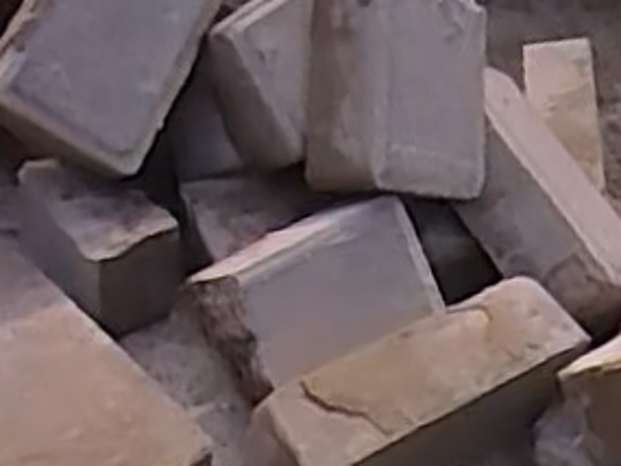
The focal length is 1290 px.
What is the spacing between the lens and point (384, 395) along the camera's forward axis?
719 mm

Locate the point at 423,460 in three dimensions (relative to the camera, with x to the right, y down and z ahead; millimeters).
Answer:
(67, 133, 756)

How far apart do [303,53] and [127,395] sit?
0.267m

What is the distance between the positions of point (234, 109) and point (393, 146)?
0.420 feet

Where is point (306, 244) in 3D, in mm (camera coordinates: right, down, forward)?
(-3, 7, 797)

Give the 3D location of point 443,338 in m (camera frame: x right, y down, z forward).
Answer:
(0.079, 0.062, 0.762)

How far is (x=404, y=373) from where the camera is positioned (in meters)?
0.733

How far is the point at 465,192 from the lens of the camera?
0.832 meters

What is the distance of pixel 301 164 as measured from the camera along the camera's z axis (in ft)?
2.810

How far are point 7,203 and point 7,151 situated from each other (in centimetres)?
4.3

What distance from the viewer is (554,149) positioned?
94.3 centimetres

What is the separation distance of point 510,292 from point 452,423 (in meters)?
0.096

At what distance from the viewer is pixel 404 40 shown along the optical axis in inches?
30.98

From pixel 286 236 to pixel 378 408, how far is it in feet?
0.480

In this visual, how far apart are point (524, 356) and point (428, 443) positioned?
0.263ft

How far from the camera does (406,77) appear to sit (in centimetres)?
78.4

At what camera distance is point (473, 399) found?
2.430 feet

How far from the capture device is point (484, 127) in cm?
85.8
